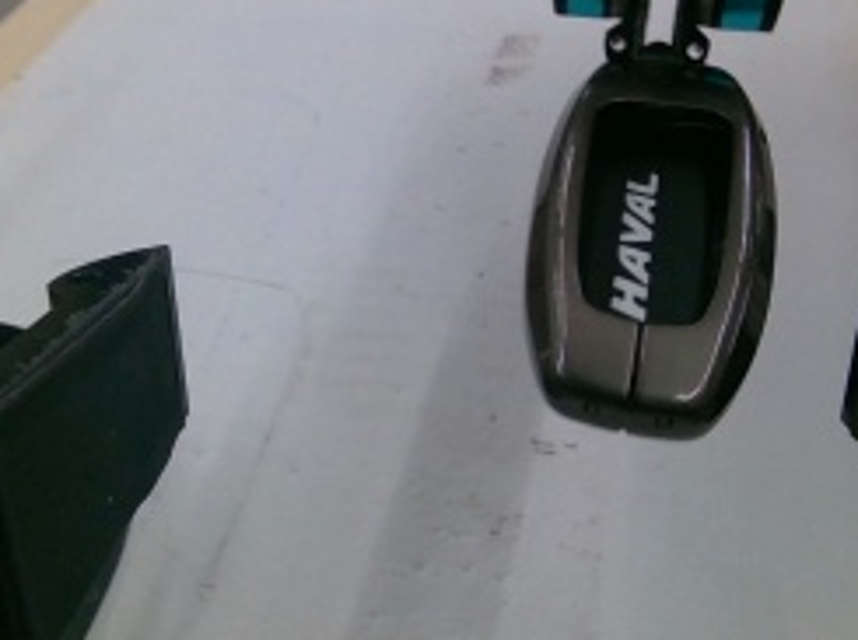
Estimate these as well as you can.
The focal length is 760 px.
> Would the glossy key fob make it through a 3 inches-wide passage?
Yes.
